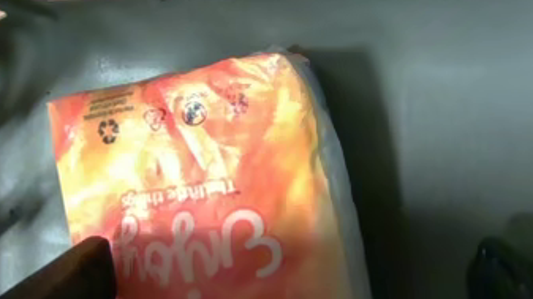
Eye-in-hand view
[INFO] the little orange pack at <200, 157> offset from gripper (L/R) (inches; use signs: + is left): 0.6
